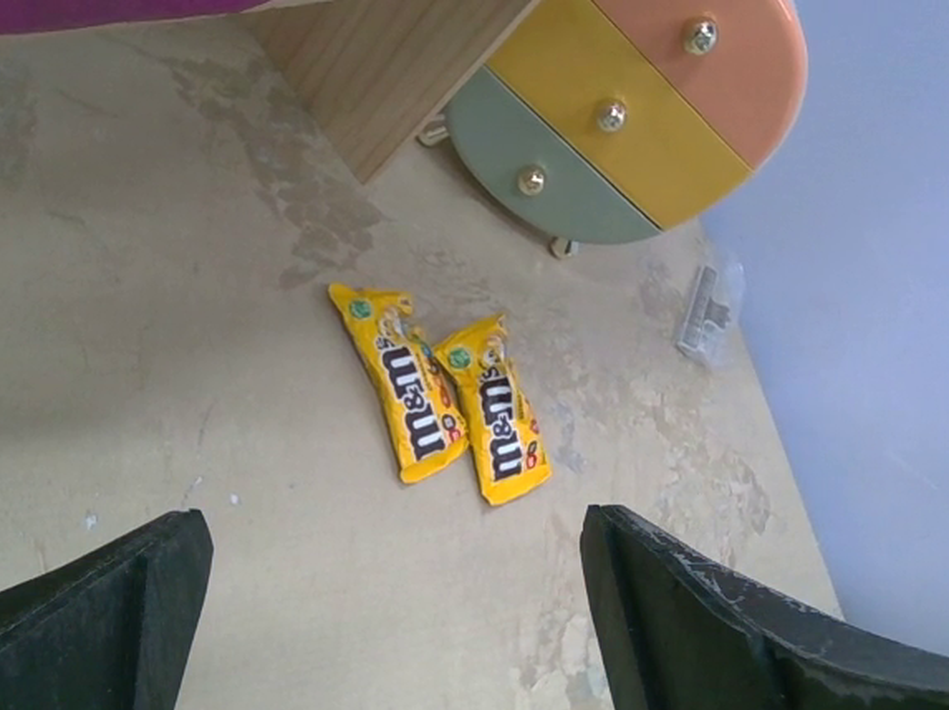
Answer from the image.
Since the small knob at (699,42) won't move, the packet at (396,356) must go to the right in the image to meet it.
Sliding the packet over to the small knob would move it in the image in this vertical direction: up.
